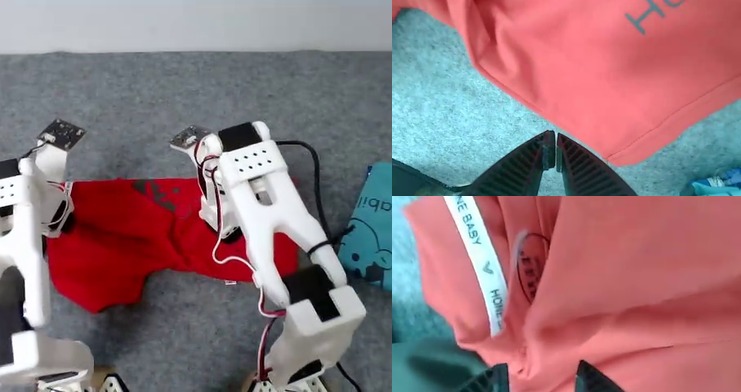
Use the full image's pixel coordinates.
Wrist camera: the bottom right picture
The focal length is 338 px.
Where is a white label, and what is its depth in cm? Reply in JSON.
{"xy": [473, 248], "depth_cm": 13.3}
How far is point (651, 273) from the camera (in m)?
0.146
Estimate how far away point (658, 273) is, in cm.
14.7
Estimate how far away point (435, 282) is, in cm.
14.9
